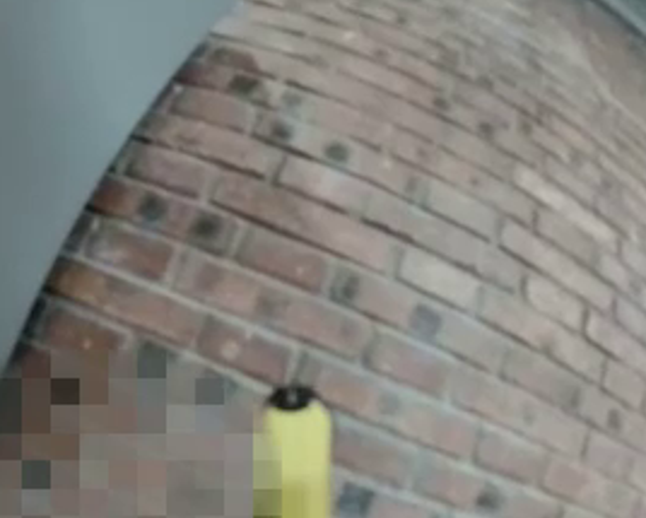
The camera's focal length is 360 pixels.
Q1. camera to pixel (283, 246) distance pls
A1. 43.8 centimetres

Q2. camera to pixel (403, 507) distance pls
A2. 34.6 centimetres

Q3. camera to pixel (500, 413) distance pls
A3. 41.2 centimetres

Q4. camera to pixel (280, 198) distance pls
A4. 46.2 centimetres

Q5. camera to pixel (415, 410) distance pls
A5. 39.2 centimetres

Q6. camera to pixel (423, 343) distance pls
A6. 42.5 centimetres

